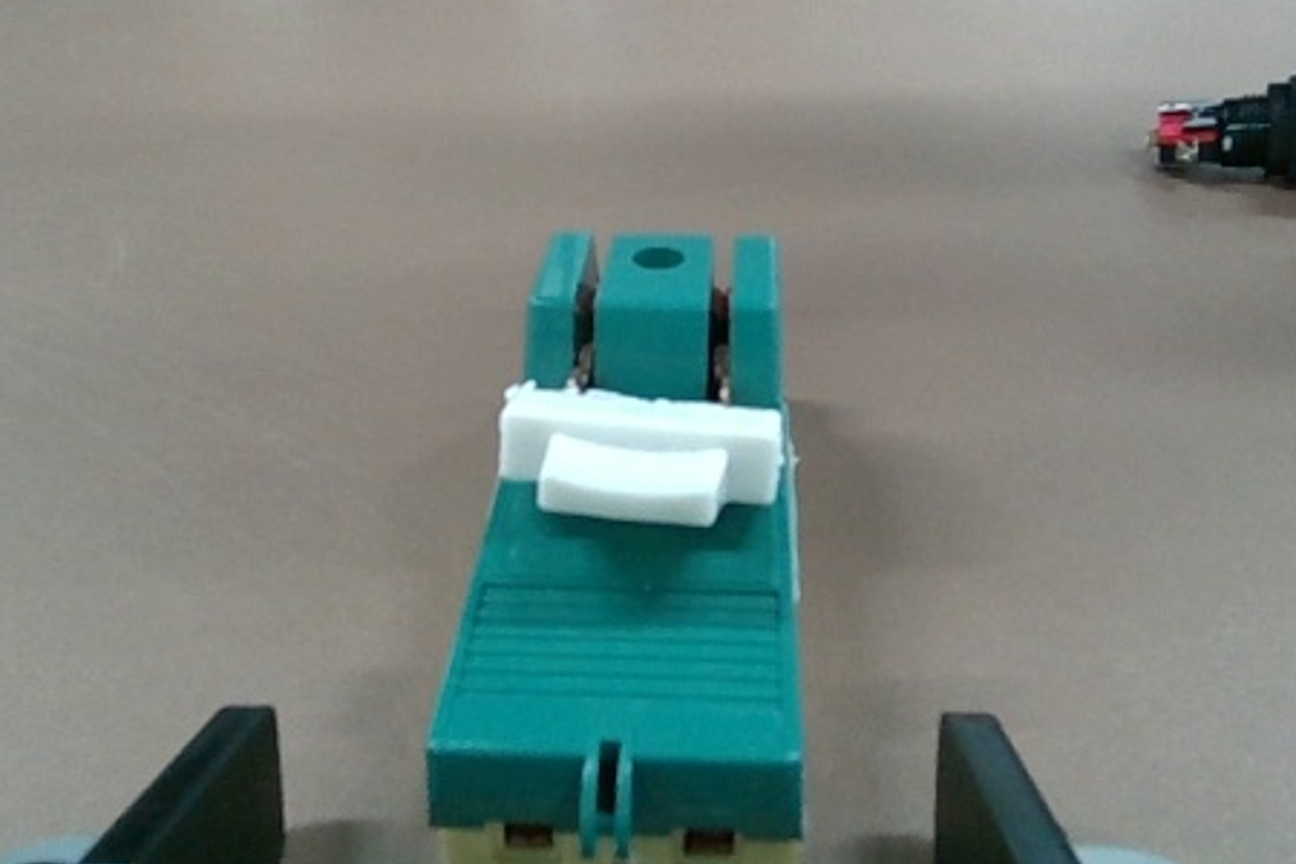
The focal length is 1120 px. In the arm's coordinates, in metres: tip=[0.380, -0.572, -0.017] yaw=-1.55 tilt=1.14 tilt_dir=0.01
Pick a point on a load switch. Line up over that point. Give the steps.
Load switch: pixel (626, 646)
Where the gripper would land: (607, 777)
Offset right in the image ≈ 0.005 m
Offset up in the image ≈ -0.009 m, after correcting for the viewing angle (in raw pixels, the point is above the landing spot)
Image right, in the arm's axes = (cos(yaw), sin(yaw)) = (cos(-1.55), sin(-1.55)) = (0.021, -1.000)
Image up, in the arm's axes = (-sin(yaw), cos(yaw)) = (1.000, 0.021)
Move = offset right · image right + offset up · image up = 0.005 · (0.021, -1.000) + (-0.009) · (1.000, 0.021) = (-0.009, -0.005) m
Target = tip + move = (0.380, -0.572) + (-0.009, -0.005) = (0.371, -0.577) m
Length of the move = √((-0.009)² + (-0.005)²) = 0.010 m
Already lined up (within 0.02 m)? 0.010 < 0.02, so yes
